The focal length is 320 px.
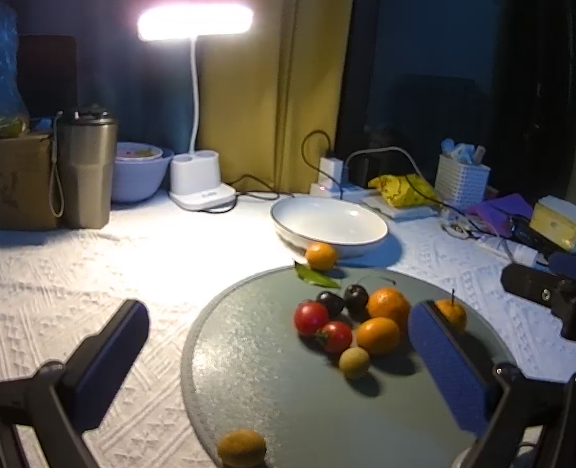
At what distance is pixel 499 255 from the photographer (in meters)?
0.456

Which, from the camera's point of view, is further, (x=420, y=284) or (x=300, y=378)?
(x=420, y=284)

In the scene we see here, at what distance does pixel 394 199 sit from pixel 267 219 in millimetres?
242

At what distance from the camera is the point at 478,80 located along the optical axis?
0.750 metres

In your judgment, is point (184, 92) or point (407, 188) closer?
point (184, 92)

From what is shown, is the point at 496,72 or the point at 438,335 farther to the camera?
the point at 496,72

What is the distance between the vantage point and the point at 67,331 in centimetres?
21.4

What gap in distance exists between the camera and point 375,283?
1.192 ft

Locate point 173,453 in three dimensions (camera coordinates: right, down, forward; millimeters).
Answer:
(-69, 138, 151)

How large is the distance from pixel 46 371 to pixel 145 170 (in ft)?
1.413

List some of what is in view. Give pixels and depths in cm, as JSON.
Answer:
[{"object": "small yellow-brown fruit", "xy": [241, 448], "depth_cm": 14.2}, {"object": "round grey mat", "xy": [320, 458], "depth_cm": 16.2}, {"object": "small green-yellow fruit", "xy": [354, 362], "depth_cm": 22.1}]

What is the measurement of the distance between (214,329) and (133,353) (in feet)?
0.573

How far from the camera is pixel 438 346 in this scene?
90 millimetres

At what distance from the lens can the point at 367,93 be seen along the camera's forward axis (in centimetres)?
64.2

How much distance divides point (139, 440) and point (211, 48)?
0.548 meters

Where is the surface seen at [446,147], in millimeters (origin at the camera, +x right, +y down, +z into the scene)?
(360, -192, 627)

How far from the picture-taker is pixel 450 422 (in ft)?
0.608

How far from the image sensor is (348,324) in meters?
0.290
